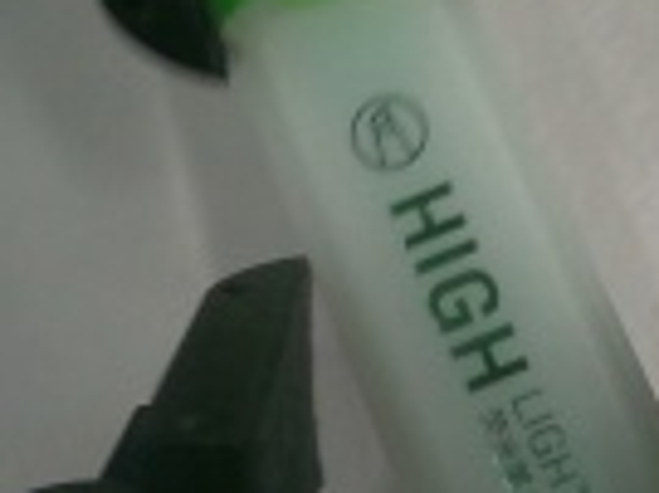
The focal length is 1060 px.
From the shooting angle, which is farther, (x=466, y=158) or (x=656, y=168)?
(x=656, y=168)

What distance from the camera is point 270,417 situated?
0.075m

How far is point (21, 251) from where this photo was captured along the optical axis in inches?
5.26

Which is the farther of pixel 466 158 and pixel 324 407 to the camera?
pixel 324 407

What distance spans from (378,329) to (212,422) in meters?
0.028

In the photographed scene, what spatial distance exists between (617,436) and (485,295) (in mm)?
20

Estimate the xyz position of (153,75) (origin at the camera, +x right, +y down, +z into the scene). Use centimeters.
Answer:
(-2.2, -2.2, 13.9)

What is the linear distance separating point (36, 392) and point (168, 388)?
0.191ft

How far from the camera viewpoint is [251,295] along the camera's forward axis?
0.091 m

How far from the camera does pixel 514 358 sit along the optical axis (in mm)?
96

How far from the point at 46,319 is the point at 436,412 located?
5.6cm

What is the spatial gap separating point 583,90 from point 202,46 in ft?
0.191

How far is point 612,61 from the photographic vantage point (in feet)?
0.458

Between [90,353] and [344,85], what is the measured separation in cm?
5.2

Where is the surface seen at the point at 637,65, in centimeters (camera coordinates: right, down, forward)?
(4.1, -2.4, 13.9)

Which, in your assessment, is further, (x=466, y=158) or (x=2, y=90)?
(x=2, y=90)

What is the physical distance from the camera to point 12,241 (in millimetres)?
134

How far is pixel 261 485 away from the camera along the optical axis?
0.070 metres

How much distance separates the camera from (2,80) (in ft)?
0.457

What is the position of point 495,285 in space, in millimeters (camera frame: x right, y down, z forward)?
(15, 4, 94)

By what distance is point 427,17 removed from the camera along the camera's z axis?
0.099 metres
